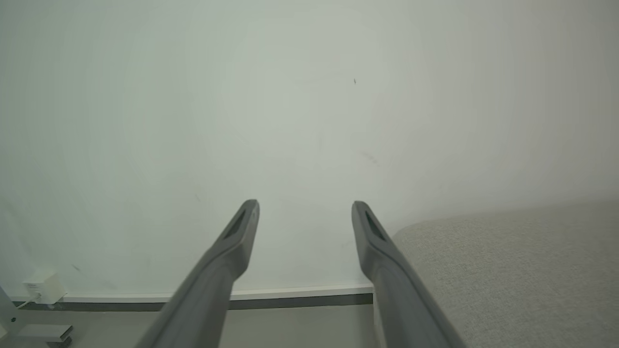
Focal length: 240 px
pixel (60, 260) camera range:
70.2 cm
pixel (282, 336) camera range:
62.8 cm
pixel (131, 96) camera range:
50.7 cm
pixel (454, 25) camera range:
42.1 cm
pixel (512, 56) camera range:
43.0 cm
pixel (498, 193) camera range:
54.0 cm
